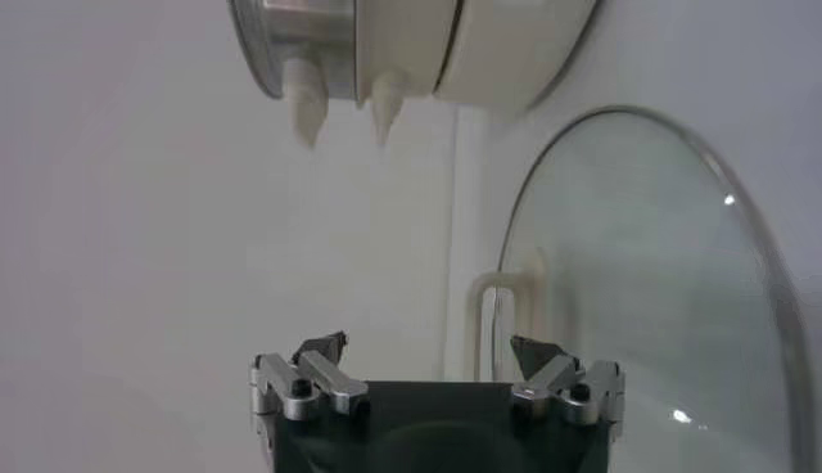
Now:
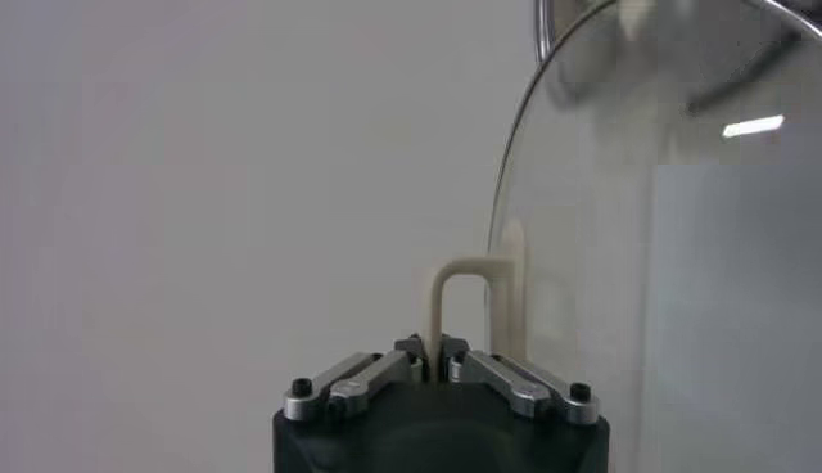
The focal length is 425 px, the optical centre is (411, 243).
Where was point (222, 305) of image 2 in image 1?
[22, 288]
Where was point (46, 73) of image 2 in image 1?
out of view
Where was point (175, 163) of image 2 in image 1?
out of view
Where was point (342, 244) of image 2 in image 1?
[156, 229]
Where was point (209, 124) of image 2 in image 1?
[21, 104]
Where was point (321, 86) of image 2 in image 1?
[144, 78]
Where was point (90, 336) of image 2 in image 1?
out of view
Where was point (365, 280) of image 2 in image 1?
[177, 265]
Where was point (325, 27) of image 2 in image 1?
[152, 24]
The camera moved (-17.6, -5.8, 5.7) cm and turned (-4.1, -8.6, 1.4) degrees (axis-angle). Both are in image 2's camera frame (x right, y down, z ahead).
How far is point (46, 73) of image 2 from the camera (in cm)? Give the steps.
Match in image 1: out of view, so can't triangulate
Depth by eye ≈ 62.1 cm
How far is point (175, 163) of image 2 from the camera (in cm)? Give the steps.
Match in image 1: out of view, so can't triangulate
Depth by eye ≈ 60.2 cm
